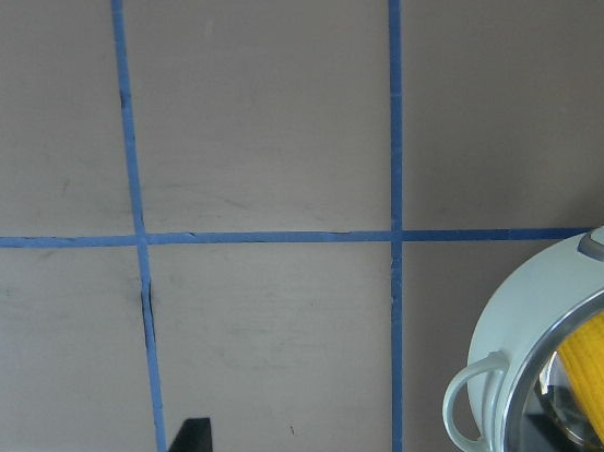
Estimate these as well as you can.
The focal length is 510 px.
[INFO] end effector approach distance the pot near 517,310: 20.1 centimeters.
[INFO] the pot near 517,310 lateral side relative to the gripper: Right.
